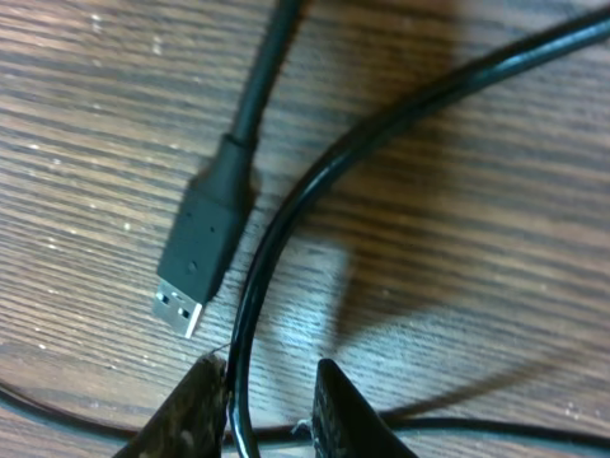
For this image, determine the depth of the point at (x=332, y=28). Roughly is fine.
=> Somewhere near 7 cm.
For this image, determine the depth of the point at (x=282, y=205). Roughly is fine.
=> Somewhere near 9 cm.
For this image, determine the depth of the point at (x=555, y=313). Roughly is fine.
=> Somewhere near 9 cm.
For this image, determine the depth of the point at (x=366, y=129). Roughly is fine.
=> Somewhere near 8 cm.
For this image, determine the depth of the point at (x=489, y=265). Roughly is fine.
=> Somewhere near 9 cm.
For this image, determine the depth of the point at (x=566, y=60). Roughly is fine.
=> Somewhere near 7 cm.
